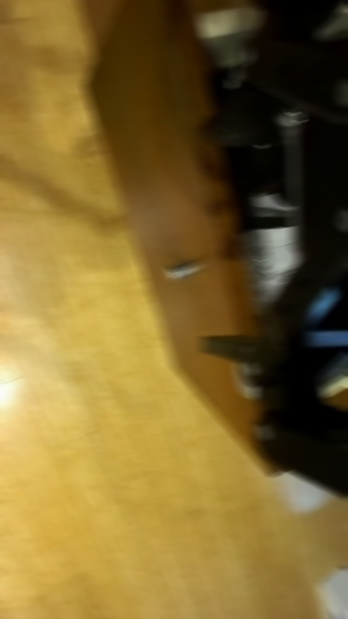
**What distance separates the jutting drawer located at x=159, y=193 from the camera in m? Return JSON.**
{"estimate_m": 0.3}

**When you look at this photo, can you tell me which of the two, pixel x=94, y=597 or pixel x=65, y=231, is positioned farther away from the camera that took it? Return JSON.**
{"estimate": "pixel x=94, y=597"}

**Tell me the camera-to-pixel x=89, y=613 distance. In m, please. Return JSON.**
{"estimate_m": 1.5}

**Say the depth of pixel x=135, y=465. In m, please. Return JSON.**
{"estimate_m": 1.4}

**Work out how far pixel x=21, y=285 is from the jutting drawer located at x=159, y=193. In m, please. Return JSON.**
{"estimate_m": 0.9}

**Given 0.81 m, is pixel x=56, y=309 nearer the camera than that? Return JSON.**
{"estimate": false}

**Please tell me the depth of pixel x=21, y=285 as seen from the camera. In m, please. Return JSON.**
{"estimate_m": 1.1}

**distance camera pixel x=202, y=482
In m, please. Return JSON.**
{"estimate_m": 1.6}

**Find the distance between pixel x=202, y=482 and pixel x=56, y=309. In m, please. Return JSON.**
{"estimate_m": 1.0}

